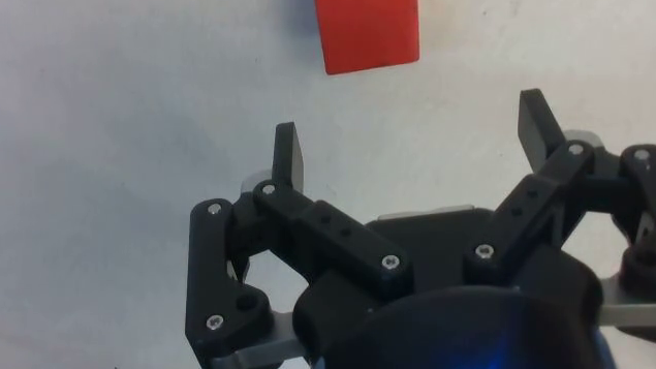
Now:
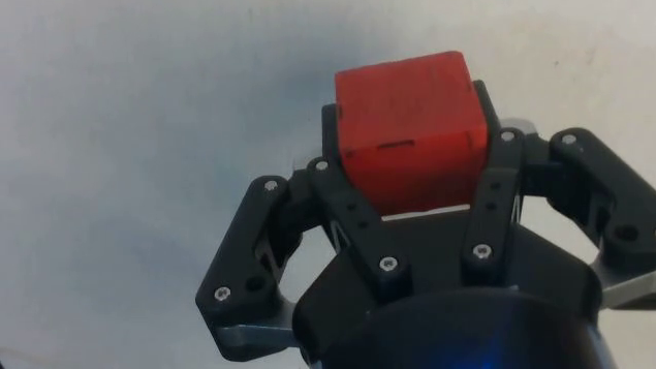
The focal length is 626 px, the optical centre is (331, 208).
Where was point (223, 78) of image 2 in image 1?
[170, 18]
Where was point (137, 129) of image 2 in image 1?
[85, 70]
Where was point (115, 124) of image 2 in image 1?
[62, 64]
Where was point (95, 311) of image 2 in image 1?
[41, 263]
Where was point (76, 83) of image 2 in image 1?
[25, 20]
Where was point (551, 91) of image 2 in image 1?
[480, 42]
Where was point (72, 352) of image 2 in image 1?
[17, 307]
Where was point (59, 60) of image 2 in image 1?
out of view
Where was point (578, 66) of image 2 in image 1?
[504, 18]
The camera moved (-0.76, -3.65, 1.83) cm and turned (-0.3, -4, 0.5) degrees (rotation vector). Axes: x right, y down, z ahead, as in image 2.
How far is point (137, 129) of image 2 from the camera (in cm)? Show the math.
Same point in image 1: (85, 70)
Lens distortion: small
Without the rotation = (85, 70) rotated by (0.3, 4, -0.5) degrees = (133, 72)
Shift in y = 72 - 129 = -57 px
Pixels from centre = 72 - 208 = -136 px
Depth = (focal length * move down - pixels from centre * move ahead) / shift = (626 * (-3.65) - (-136) * 1.83) / (-57) = (-2284.9 - (-248.88)) / (-57) = -2036.02 / (-57) = 35.7 cm
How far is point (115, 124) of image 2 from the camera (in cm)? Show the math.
Same point in image 1: (62, 64)
Lens distortion: small
Without the rotation = (62, 64) rotated by (0.3, 4, -0.5) degrees = (111, 67)
Shift in y = 67 - 124 = -57 px
Pixels from centre = 67 - 208 = -141 px
Depth = (focal length * move down - pixels from centre * move ahead) / shift = (626 * (-3.65) - (-141) * 1.83) / (-57) = (-2284.9 - (-258.03)) / (-57) = -2026.87 / (-57) = 35.6 cm
